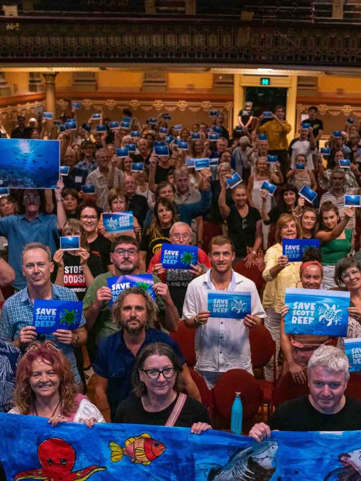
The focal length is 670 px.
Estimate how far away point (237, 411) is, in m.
3.525
